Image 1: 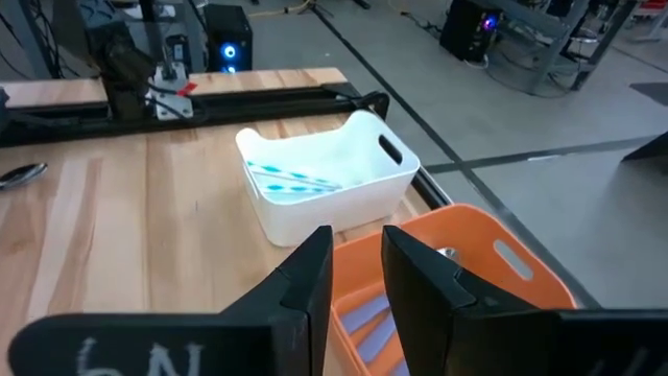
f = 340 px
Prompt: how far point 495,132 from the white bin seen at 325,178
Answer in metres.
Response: 2.182 m

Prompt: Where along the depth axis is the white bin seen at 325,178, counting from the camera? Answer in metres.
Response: 0.475 m

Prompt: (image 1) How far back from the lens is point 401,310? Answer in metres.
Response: 0.088 m

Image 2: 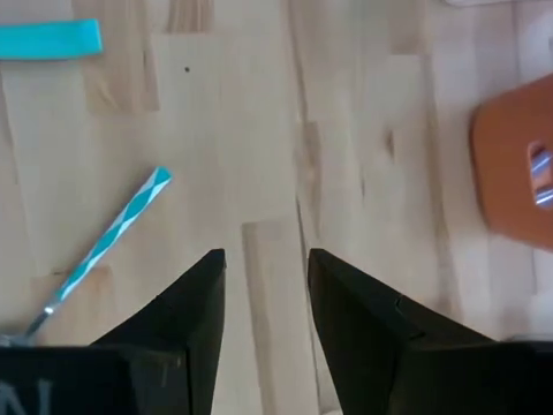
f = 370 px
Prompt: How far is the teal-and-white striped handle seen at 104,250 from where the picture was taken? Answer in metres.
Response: 0.218 m

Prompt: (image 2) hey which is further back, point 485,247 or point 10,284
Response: point 485,247

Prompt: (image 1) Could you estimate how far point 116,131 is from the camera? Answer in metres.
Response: 0.489 m

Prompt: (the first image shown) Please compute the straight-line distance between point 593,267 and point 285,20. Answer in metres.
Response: 3.250 m

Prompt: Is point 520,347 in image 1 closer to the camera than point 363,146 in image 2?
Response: yes

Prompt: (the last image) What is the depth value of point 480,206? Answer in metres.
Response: 0.336 m

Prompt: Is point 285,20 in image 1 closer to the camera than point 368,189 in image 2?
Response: no

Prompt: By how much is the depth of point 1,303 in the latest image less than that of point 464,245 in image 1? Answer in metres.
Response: 0.176 m

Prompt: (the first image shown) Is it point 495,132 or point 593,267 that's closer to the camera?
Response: point 593,267

